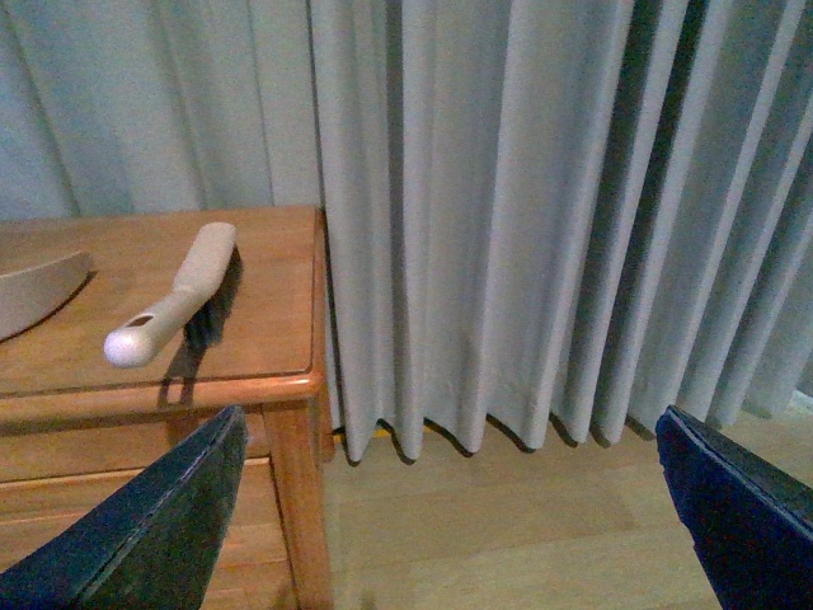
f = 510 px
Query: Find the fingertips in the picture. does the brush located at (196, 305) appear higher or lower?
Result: higher
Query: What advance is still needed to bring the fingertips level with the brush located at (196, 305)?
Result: about 25.0 cm
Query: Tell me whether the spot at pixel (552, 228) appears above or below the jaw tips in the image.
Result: above
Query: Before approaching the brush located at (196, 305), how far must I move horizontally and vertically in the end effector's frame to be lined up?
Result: 16.5 cm to the left / 11.5 cm down
